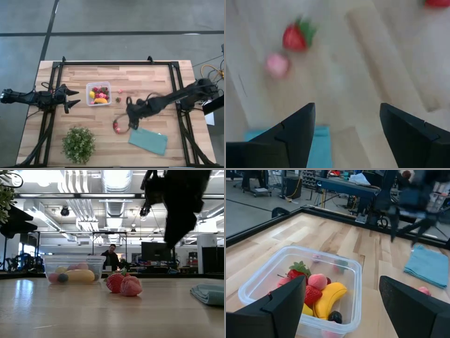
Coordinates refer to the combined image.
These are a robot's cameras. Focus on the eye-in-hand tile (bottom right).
Aligning the claw with the yellow banana @ x=329, y=300 in the gripper frame takes 11 millimetres left and 124 millimetres down.
In image space, the end effector points at the small dark fruit @ x=335, y=317 after moving down.
Moving straight along its axis, the tool tip reaches the level of the small dark fruit @ x=335, y=317 after 117 millimetres.
